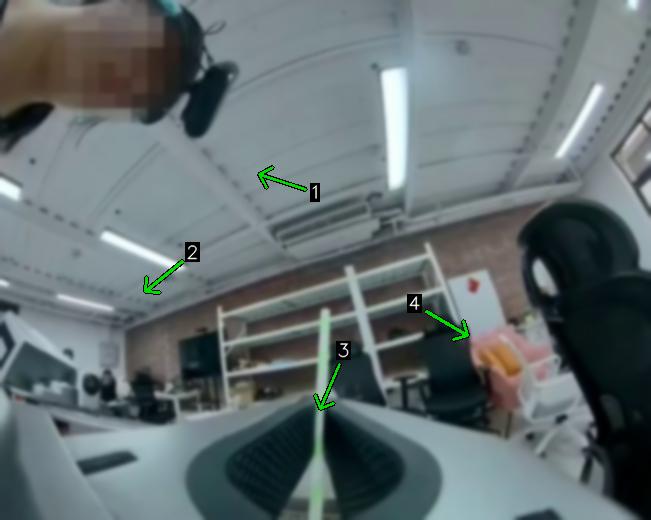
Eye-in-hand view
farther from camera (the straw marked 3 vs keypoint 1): Keypoint 1.
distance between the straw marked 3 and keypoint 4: 193 centimeters.
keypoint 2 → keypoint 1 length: 342 centimeters.
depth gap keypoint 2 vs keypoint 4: 172 centimeters.
